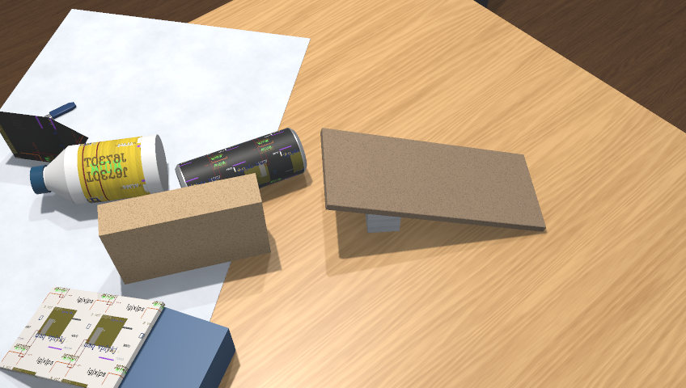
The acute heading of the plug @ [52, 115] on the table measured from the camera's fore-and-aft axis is 52°.
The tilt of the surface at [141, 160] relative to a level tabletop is 31°.
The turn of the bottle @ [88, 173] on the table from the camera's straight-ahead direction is 81°.
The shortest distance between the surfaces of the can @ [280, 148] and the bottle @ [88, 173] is 1.4 centimetres.
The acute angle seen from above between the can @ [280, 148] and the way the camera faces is 67°.
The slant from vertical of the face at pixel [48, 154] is 0°.
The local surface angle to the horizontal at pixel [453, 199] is 16°.
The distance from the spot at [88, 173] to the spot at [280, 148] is 19.8 centimetres.
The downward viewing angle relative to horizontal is 52°.
